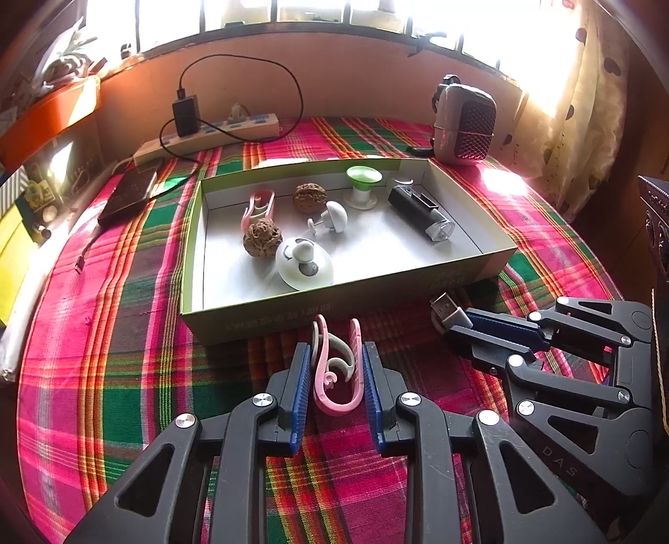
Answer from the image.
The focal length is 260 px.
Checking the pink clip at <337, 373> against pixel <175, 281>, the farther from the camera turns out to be pixel <175, 281>.
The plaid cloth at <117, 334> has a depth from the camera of 13.7 centimetres.
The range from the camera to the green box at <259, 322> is 13.6 centimetres.
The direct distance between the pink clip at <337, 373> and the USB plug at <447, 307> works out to 7.5 centimetres.
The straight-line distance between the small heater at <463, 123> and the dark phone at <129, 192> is 45.8 centimetres.
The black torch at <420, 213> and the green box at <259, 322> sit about 16.2 centimetres from each other.
